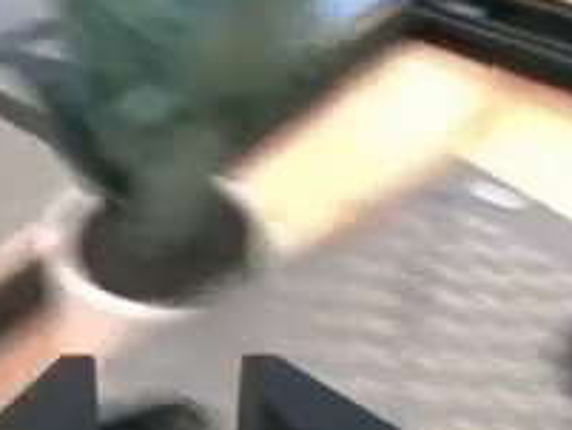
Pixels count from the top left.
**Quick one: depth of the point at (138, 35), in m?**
0.295 meters

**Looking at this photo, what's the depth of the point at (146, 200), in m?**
0.328 meters

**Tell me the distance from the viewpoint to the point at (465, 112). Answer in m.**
0.590 meters

